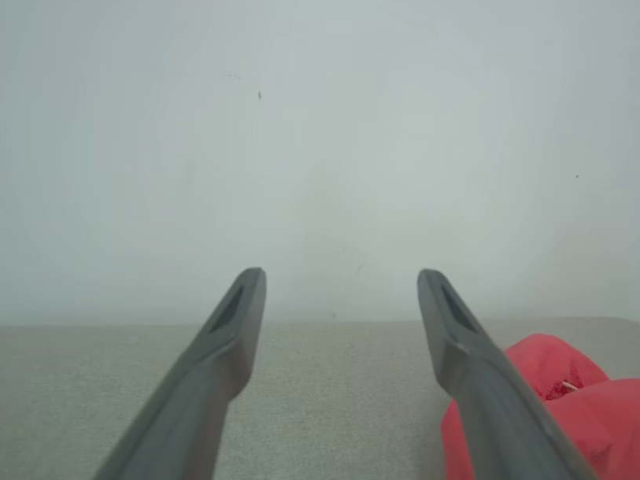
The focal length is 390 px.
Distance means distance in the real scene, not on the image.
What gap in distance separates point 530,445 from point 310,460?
0.251m

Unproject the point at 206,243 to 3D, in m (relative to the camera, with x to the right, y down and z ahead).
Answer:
(-0.167, 0.005, 0.573)

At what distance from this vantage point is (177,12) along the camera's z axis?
474 millimetres

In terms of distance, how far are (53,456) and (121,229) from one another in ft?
1.123

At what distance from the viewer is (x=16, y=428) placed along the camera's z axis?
0.886ft

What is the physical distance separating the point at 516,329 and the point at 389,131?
343 mm

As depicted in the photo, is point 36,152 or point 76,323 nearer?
point 36,152

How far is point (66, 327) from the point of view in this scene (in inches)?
16.32

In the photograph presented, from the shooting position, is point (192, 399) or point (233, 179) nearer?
point (192, 399)

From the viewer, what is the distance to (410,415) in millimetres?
329

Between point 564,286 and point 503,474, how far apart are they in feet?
2.794

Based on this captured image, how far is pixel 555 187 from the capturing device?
684 mm

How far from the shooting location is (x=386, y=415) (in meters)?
0.325

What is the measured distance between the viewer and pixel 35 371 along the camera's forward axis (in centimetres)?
33.2

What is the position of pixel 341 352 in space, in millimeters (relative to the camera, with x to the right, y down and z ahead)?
(24, 124, 412)

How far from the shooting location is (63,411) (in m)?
0.290

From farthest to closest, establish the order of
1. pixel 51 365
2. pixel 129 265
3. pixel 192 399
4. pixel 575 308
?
pixel 575 308 > pixel 129 265 > pixel 51 365 > pixel 192 399

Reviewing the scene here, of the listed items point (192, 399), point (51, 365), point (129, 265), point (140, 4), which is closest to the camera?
point (192, 399)

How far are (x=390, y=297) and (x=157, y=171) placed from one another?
0.428 metres

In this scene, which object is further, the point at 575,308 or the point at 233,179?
the point at 575,308

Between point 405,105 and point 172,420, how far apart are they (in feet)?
1.915

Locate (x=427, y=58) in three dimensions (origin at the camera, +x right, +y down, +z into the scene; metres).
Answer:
(0.155, -0.260, 0.562)

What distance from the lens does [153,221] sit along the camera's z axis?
54.5cm
